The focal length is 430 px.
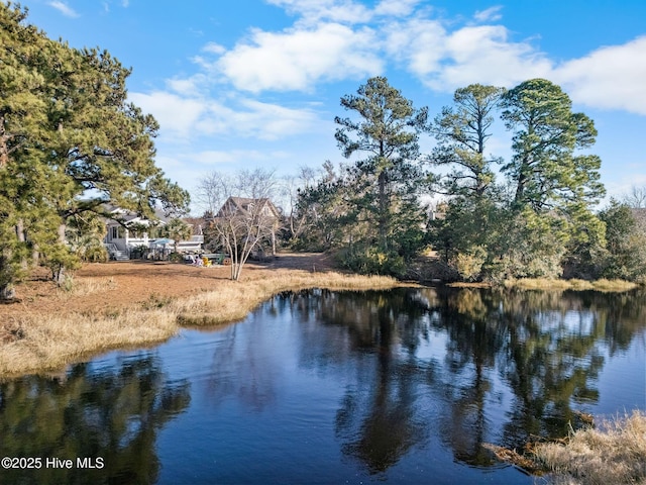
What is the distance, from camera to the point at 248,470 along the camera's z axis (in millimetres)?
8625

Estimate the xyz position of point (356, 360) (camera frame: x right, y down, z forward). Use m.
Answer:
(1.22, 4.25, 15.70)

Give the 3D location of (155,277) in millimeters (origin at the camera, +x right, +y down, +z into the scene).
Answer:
(-11245, 2344, 29266)

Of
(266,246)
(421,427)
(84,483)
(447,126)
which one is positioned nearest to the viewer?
(84,483)

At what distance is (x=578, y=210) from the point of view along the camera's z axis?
34.6 meters

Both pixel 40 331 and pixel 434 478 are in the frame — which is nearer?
pixel 434 478

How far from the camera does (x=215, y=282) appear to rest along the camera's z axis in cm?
2891

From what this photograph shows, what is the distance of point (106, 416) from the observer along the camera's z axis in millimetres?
10547

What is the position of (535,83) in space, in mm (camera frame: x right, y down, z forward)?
(16999, -12719, 34781)

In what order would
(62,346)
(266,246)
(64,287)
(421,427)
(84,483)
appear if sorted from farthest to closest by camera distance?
(266,246) > (64,287) > (62,346) > (421,427) > (84,483)

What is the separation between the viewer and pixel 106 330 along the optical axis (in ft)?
53.6

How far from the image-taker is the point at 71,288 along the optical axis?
21.4 m

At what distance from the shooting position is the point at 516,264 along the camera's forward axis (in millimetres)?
37031

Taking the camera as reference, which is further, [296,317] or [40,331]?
[296,317]

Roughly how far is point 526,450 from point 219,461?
653cm

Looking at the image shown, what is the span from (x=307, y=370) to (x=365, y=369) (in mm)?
1976

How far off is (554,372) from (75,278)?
24.7 meters

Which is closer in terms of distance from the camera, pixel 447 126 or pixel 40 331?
pixel 40 331

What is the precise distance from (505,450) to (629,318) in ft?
63.5

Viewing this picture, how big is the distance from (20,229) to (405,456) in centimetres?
1925

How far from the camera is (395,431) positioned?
10172 mm

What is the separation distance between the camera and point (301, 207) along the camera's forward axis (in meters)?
58.2

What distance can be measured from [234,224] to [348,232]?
463 inches
